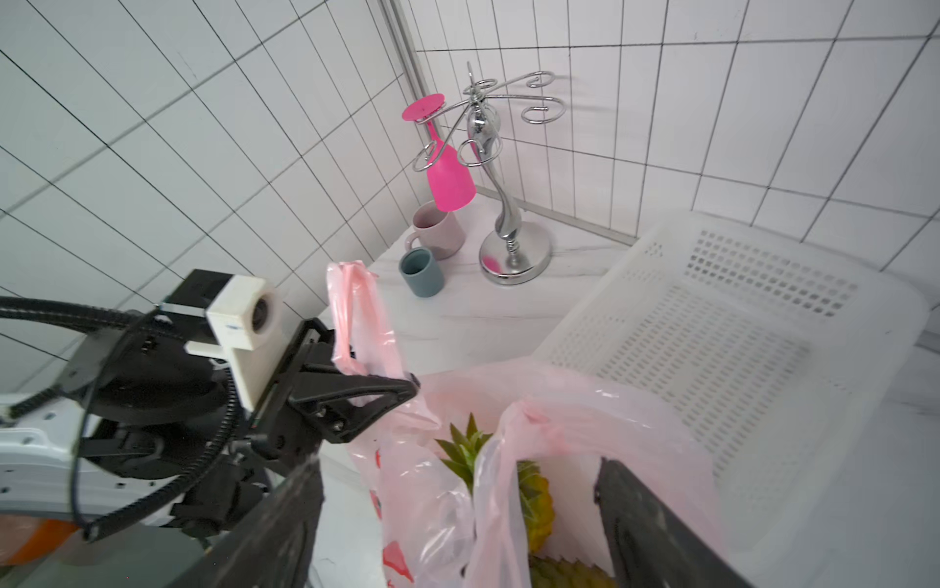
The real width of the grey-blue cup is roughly 6.9 cm.
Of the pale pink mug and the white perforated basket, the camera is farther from the pale pink mug.
